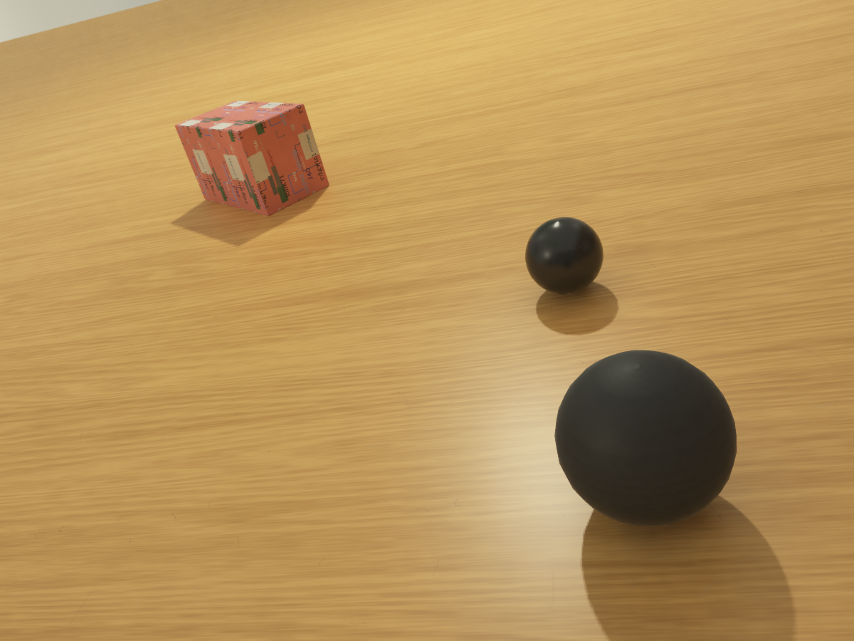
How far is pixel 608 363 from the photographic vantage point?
0.234 metres

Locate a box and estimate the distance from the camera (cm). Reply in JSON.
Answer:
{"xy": [254, 155], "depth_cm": 58.1}

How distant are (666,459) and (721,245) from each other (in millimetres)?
215

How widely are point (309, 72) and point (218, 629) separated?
3.363 ft

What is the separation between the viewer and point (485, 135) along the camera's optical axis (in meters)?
0.653

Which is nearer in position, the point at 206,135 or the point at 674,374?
the point at 674,374

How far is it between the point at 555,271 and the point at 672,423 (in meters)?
0.160

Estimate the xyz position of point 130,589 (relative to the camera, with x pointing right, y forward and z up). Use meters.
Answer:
(-0.111, 0.276, -0.101)

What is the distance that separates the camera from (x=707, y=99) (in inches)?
23.49

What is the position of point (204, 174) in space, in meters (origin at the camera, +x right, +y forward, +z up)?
(-0.199, 0.656, 0.131)

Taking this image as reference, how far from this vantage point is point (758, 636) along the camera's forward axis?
8.01 inches

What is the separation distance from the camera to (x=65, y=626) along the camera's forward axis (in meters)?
0.268

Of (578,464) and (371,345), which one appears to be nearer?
(578,464)

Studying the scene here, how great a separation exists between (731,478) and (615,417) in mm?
66

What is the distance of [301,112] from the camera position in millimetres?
600

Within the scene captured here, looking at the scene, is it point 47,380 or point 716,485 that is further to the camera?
point 47,380

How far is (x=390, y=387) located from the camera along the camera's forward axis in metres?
0.350

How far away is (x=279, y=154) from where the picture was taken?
23.46 inches
